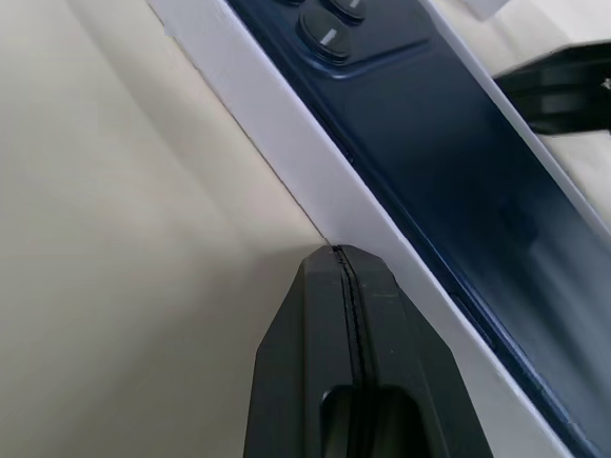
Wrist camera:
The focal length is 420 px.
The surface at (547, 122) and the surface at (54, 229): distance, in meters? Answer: ~0.166m
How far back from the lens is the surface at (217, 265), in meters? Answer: ~0.095m
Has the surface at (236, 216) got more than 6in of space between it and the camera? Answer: no
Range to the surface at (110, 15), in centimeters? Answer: ~10.6cm
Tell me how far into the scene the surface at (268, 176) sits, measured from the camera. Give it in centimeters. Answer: ~10.5cm
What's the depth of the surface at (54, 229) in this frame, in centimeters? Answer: ~7.9cm
